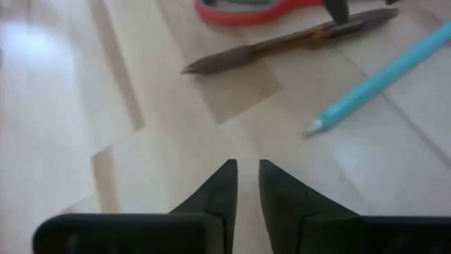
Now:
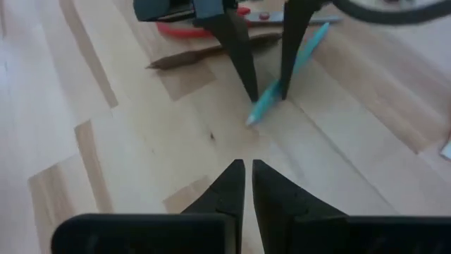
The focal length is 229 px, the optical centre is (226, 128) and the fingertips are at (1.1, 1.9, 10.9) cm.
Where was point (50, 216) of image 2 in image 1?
out of view
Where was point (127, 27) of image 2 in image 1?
[157, 14]
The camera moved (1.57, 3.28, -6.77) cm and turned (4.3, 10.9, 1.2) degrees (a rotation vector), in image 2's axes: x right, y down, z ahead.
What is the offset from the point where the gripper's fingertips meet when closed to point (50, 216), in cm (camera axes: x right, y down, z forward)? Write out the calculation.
Same point in image 1: out of view, so can't triangulate
Depth by eye ≈ 16.9 cm
Right of the camera ≈ -13.2 cm
Down from the camera ≈ 6.6 cm
Offset = (right, down, depth) - fingertips = (-13.2, 6.6, 16.9) - (1.1, 1.9, 10.9) = (-14.3, 4.7, 6.0) cm
Would closing now pinch that exact spot? no
